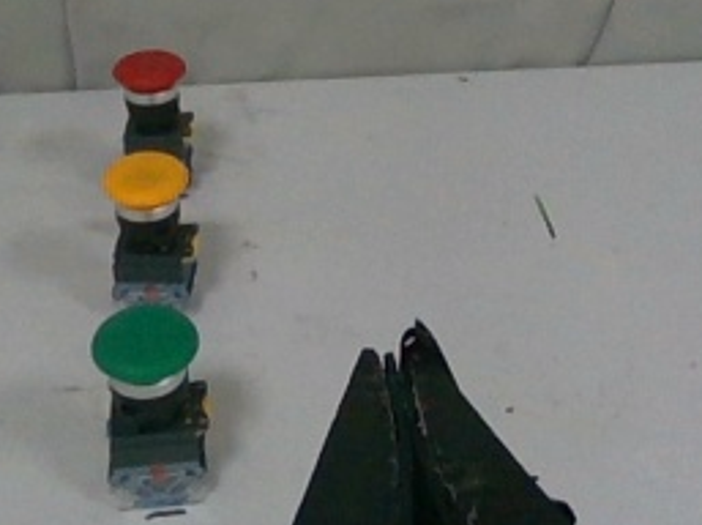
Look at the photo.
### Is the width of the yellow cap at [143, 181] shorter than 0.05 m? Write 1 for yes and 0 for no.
1

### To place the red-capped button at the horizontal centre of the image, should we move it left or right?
right

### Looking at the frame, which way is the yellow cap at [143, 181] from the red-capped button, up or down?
down

